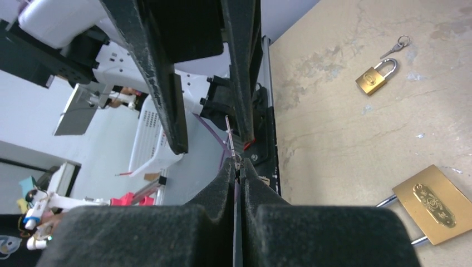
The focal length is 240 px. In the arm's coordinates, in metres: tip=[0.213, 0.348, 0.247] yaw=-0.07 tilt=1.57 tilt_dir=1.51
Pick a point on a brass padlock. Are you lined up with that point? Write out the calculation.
Brass padlock: pixel (370, 80)
Where the gripper would land if lowered straight down: (398, 233)
Error right in the image ≈ 0.048 m, after correcting for the viewing angle (in raw pixels, the point is left of the landing spot)
Error up in the image ≈ 0.206 m
Image right, in the arm's axes = (cos(yaw), sin(yaw)) = (cos(-0.07), sin(-0.07)) = (0.998, -0.070)
Image up, in the arm's axes = (-sin(yaw), cos(yaw)) = (0.070, 0.998)
Move = error right × image right + error up × image up = 0.048 × (0.998, -0.070) + 0.206 × (0.070, 0.998) = (0.062, 0.202) m
Target = tip + move = (0.213, 0.348) + (0.062, 0.202) = (0.275, 0.550) m
Distance to move = √(0.062² + 0.202²) = 0.211 m
Lined up (within 0.02 m)? 0.211 ≥ 0.02, so no
